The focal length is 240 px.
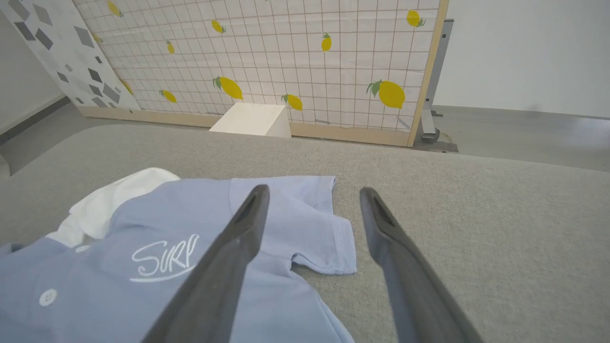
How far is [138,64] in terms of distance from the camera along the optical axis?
0.959 meters

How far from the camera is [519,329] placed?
0.159 meters

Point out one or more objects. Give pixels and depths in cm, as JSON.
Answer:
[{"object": "logo", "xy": [164, 259], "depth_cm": 20.1}, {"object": "lemon-print panel", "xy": [305, 61], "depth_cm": 75.4}]

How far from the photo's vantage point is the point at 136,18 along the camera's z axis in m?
0.810

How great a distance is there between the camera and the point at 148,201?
240 mm

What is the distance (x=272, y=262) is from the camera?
20.5 cm

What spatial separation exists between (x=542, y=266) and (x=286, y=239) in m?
0.220

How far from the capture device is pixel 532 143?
0.807m

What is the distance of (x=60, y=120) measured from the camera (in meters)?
1.392

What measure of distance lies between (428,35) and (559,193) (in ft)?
1.712

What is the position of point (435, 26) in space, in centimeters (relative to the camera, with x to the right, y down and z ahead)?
(33.1, -36.9, 58.9)

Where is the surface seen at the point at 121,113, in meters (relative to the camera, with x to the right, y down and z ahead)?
(-0.989, -0.309, 1.233)

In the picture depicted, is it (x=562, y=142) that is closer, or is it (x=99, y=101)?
(x=562, y=142)

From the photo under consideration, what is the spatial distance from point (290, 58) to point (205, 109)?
19.37 inches

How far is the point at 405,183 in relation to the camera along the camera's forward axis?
27.5cm

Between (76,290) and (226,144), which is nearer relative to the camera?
(76,290)

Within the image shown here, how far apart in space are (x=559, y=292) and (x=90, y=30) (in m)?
1.442

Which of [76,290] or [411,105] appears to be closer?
[76,290]
